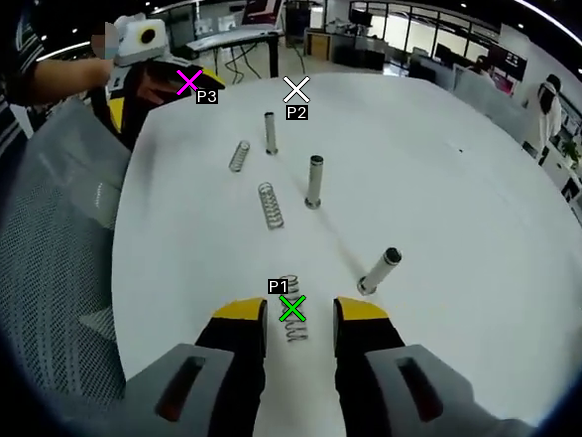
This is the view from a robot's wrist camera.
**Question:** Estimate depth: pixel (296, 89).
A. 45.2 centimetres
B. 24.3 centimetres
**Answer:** A

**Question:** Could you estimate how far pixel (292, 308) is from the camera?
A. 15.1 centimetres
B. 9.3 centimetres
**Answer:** A

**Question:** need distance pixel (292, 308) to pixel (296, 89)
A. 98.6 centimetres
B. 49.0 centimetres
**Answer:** B

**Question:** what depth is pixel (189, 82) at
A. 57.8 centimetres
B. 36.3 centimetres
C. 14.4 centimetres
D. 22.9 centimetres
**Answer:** D

